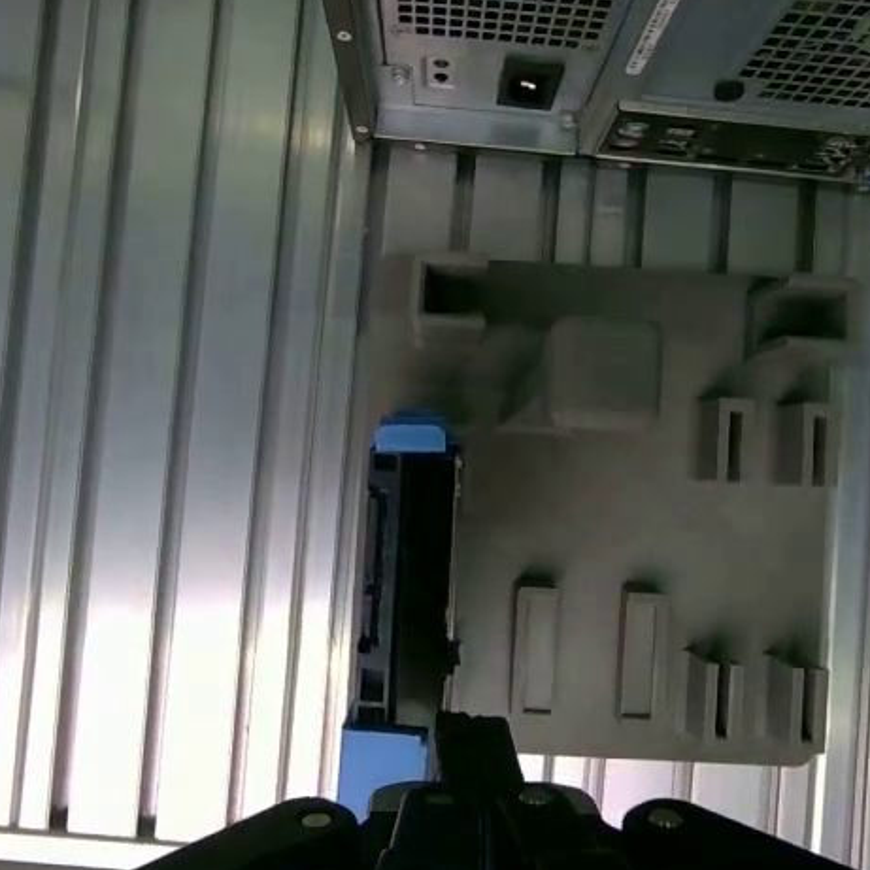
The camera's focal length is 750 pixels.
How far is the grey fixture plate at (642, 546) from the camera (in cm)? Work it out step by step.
Physical span ≈ 21.7 cm
Opposite edges: (582, 755), (613, 268)
Span in pixels = √((613 - 582)² + (755 - 268)²) = 488 px
Depth = focal length · physical span / span in pixels = 750 · 21.7 / 488 = 33.4 cm
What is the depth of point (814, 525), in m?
0.332
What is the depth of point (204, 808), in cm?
33.2
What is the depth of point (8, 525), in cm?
33.7
